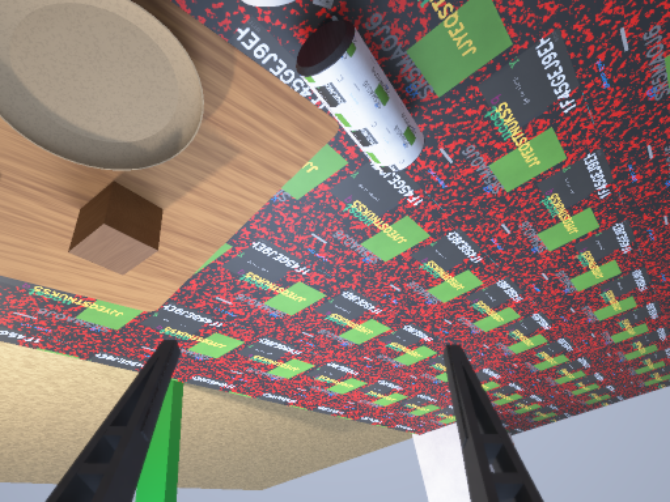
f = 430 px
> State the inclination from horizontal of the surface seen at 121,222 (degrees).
89
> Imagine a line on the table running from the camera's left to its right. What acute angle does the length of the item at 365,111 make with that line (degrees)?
56
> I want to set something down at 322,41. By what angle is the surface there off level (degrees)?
90
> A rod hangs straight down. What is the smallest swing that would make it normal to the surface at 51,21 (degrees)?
0
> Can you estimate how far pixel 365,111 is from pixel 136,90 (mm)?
187
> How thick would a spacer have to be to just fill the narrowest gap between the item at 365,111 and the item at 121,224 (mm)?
215
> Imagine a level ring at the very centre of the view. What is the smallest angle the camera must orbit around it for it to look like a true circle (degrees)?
53
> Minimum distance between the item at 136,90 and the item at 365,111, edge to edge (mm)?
76
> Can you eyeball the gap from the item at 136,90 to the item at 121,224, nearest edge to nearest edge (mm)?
29
